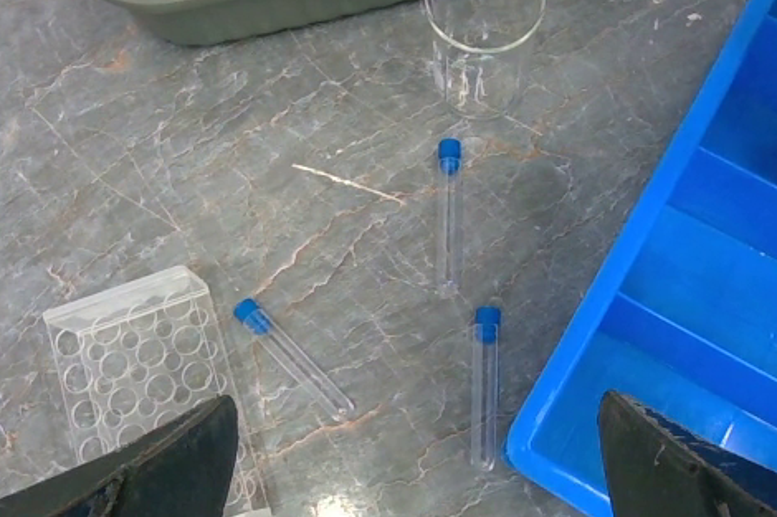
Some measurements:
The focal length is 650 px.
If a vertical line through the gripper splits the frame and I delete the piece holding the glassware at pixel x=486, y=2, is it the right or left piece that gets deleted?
right

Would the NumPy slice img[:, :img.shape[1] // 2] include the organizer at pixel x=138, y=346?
yes

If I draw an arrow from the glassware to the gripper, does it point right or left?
left

